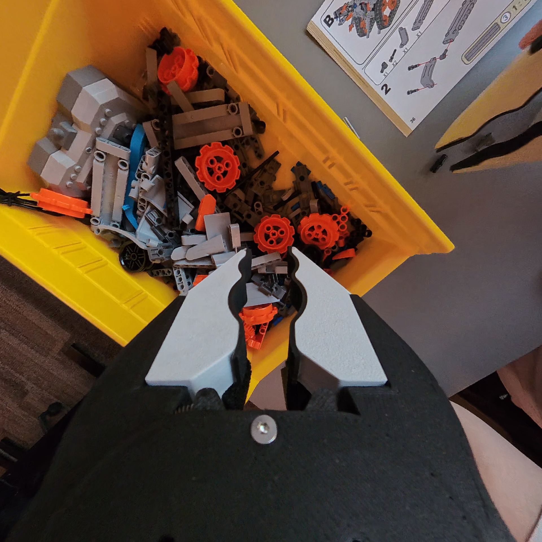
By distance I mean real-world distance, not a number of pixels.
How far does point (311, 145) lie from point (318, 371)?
0.512ft

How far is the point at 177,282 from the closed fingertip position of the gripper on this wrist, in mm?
113

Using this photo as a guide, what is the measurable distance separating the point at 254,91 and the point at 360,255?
162 mm

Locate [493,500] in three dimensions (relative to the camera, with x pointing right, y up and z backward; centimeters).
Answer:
(18.1, -18.7, -18.5)

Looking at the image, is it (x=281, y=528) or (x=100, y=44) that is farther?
(x=100, y=44)

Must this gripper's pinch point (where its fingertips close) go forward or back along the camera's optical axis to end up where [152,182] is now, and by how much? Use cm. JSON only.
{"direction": "forward", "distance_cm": 3.8}

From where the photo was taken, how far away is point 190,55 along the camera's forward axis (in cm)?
18.6

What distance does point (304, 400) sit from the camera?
0.272 metres

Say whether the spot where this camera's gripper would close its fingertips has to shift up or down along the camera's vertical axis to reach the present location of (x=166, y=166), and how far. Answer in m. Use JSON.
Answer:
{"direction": "up", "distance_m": 0.073}

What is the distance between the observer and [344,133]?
0.122m

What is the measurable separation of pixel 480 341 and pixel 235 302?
30.9 centimetres

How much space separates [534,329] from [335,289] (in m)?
0.307

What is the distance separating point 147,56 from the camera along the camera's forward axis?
18.4 cm

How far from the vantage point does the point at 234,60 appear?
148 millimetres

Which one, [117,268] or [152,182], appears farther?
[117,268]

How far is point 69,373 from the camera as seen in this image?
1.290 metres

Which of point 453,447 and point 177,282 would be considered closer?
point 453,447

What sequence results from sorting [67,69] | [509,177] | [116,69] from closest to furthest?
[67,69] < [116,69] < [509,177]

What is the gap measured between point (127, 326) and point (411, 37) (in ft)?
1.077

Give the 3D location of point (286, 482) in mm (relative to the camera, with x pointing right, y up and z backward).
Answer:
(3, -40, -43)

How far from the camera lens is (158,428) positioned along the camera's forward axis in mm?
51

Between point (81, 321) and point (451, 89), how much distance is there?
1560 millimetres

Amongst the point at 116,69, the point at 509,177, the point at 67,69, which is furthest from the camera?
the point at 509,177

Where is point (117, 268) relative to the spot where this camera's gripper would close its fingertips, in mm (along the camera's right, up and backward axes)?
(-145, -12, -63)

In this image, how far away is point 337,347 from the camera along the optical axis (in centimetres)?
7.2

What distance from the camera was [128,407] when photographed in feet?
0.190

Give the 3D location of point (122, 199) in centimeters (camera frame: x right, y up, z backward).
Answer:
(-13.6, 6.5, -20.8)
